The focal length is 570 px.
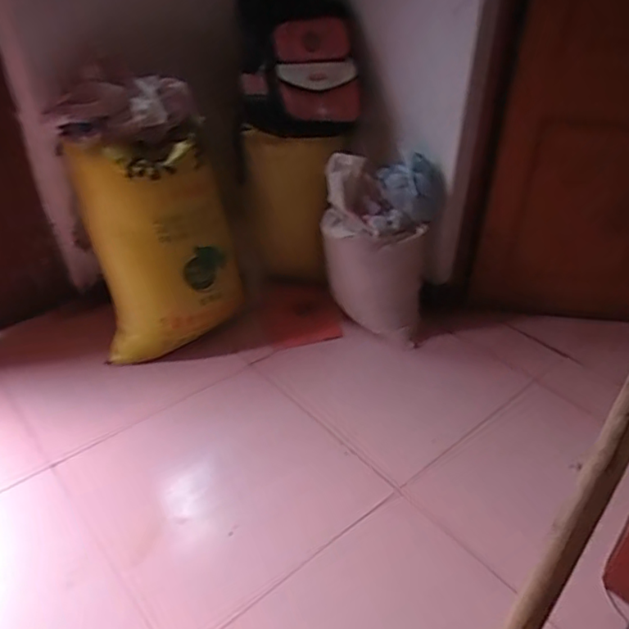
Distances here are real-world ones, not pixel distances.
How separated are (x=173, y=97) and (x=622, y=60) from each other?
1131 millimetres

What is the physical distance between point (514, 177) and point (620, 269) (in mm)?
475

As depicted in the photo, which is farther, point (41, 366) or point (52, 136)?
point (41, 366)

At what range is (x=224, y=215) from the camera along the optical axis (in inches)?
62.57

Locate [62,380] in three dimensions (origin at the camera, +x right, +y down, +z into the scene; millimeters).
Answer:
(-709, 186, 1594)

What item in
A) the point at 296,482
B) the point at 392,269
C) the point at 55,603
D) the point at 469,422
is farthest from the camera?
the point at 392,269

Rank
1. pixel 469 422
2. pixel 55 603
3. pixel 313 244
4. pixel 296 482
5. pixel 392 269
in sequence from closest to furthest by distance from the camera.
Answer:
pixel 55 603 < pixel 296 482 < pixel 469 422 < pixel 392 269 < pixel 313 244

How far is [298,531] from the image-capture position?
4.068 feet

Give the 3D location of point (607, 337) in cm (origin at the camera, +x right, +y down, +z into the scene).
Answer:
(86.5, 6.9, 167.2)

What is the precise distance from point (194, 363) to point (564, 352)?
3.565 feet

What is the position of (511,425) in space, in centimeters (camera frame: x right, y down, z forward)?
(51.7, 29.1, 148.6)

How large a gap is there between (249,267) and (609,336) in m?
1.098

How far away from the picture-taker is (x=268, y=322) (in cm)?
186.1

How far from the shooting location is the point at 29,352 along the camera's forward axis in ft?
5.450

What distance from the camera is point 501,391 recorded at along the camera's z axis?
5.152ft

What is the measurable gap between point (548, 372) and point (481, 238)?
439 mm

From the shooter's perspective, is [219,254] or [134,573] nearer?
[134,573]

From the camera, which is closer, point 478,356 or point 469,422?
point 469,422

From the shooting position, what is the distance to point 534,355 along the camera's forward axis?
167.8 centimetres

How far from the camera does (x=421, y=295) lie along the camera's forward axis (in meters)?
1.698

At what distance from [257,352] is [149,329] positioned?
1.031 ft

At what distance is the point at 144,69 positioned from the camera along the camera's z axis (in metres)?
1.396

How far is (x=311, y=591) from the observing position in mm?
1176
